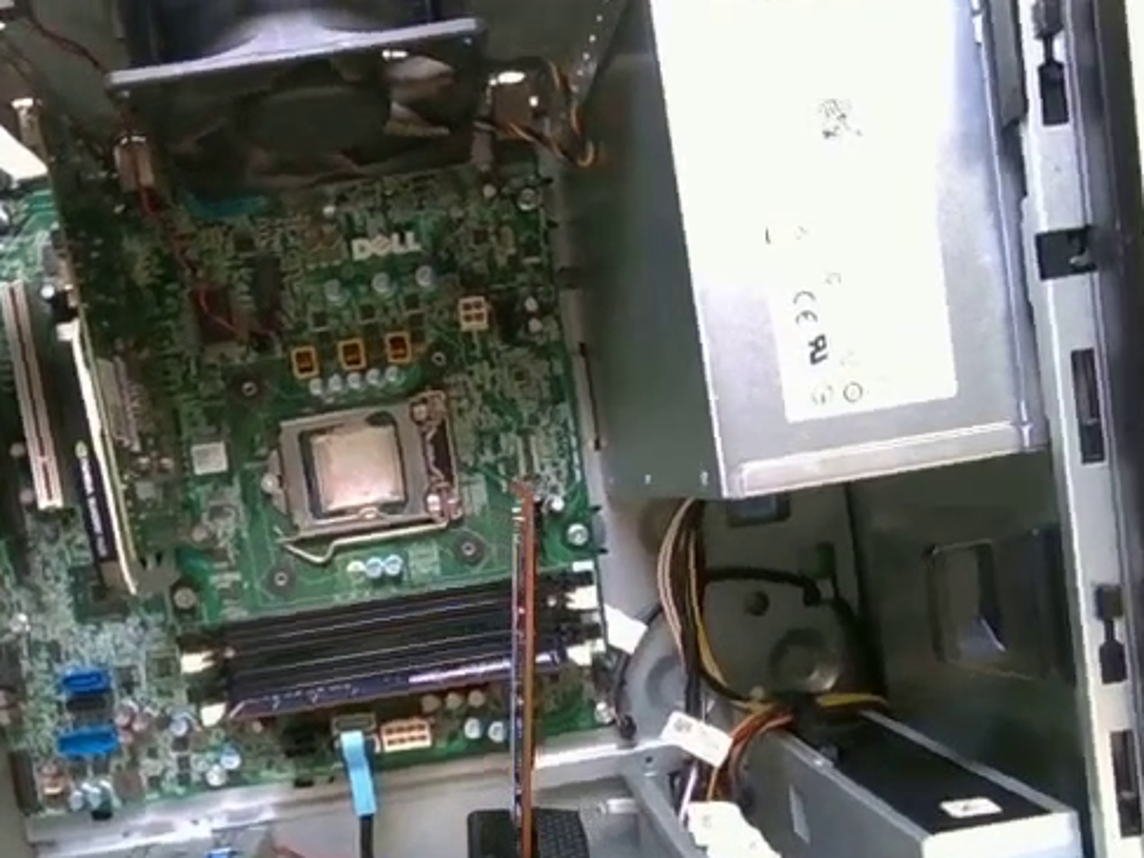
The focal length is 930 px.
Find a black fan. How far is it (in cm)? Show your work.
Location: (271, 85)
Endpoints: (116, 90), (482, 90)
Size in pixels = 482 − 116 = 366 px
Actual size ≈ 9.5 cm
Distance from the camera = focal length × actual size / size in pixels = 930 × 9.5 / 366 = 24.1 cm
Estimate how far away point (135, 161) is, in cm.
33.2
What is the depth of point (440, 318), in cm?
36.2
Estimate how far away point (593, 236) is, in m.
0.330
